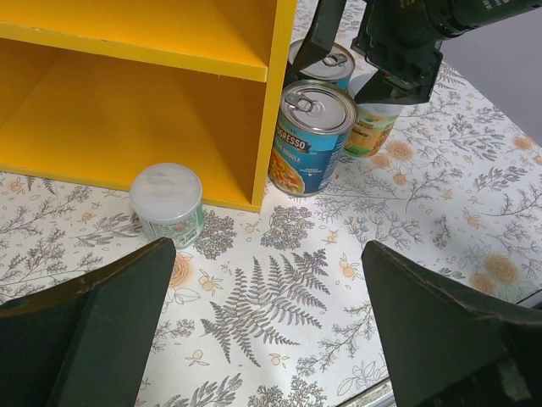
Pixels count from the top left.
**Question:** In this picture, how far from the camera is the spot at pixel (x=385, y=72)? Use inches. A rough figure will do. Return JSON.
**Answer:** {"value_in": 11}

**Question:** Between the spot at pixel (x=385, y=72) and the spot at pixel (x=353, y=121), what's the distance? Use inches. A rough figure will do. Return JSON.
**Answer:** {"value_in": 3}

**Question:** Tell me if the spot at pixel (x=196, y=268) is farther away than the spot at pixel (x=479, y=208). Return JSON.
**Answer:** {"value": false}

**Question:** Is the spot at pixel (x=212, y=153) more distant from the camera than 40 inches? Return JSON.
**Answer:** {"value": false}

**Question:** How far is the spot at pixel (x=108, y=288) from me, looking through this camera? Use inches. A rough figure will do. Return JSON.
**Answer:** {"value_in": 4}

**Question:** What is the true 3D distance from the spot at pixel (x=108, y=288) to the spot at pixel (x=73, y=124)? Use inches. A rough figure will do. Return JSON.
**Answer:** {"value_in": 16}

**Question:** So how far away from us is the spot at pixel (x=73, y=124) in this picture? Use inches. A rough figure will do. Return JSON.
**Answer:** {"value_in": 17}

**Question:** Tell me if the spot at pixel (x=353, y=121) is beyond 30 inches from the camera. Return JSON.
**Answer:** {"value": false}

